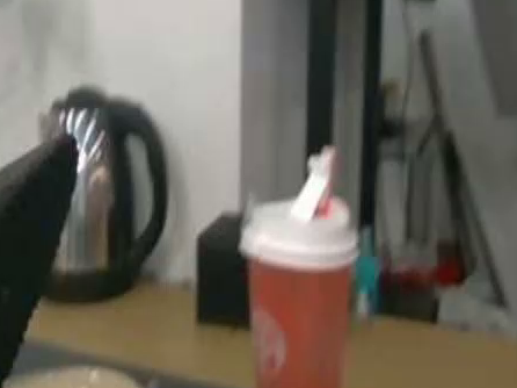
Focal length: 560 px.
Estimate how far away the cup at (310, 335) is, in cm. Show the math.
Actual size: about 7.0 cm
Edges: (252, 340), (347, 332)
Size in pixels = sqrt((347 - 252)^2 + (340 - 332)^2) = 95 px
Distance = focal length * actual size / size in pixels = 560 * 7.0 / 95 = 41.3 cm
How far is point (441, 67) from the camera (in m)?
2.981
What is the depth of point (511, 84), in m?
1.852
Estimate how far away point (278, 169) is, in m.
0.989
